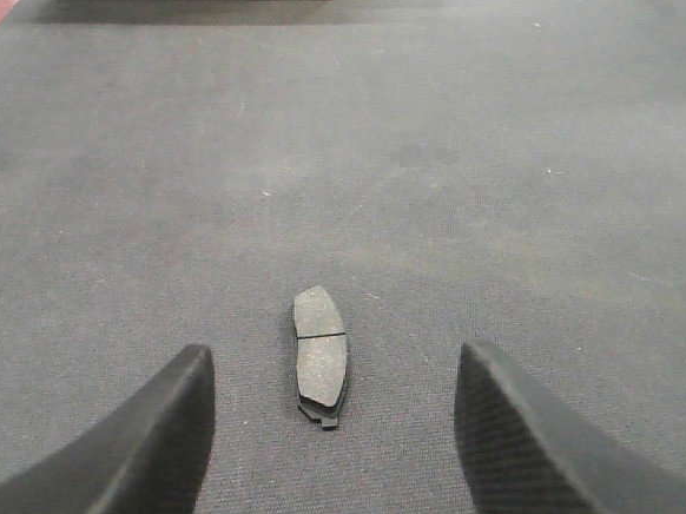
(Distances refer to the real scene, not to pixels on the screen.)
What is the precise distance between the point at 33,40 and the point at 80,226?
0.443 metres

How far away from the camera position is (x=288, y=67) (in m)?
0.739

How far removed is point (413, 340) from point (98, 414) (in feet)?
0.678

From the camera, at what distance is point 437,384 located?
1.250ft

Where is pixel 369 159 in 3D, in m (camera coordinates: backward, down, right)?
(-0.579, -0.097, 0.026)

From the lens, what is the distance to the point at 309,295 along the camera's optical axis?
41.9 centimetres

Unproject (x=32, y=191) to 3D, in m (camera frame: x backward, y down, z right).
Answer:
(-0.524, -0.059, -0.279)

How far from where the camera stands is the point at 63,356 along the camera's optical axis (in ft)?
1.276

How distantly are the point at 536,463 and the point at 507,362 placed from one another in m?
0.026

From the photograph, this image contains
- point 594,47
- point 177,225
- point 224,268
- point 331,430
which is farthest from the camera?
point 594,47

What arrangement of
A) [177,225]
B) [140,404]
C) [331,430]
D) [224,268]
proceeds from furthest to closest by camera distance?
[177,225] → [224,268] → [331,430] → [140,404]

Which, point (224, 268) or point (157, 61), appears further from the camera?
point (157, 61)

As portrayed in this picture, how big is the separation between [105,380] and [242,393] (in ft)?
0.289

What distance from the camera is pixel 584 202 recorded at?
535mm

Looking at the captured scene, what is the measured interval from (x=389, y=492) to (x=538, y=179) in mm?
348

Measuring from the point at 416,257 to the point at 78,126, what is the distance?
391mm

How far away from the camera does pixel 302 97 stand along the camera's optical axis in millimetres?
678

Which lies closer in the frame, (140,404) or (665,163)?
(140,404)

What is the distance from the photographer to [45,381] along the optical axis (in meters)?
0.375

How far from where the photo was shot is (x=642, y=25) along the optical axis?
89.2cm

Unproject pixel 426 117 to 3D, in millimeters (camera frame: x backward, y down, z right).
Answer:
(-650, -157, 93)

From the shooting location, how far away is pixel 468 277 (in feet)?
1.496

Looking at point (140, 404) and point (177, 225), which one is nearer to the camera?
point (140, 404)
